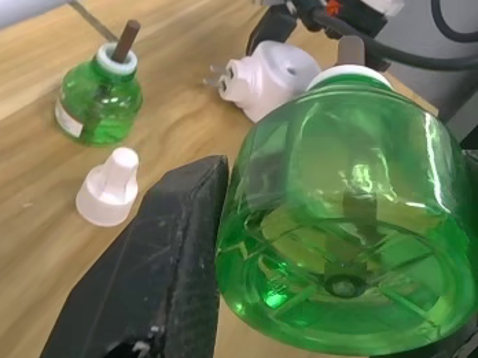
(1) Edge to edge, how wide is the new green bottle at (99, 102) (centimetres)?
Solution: Roughly 4.5 centimetres.
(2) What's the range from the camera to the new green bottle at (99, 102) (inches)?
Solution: Approximately 12.2 inches.
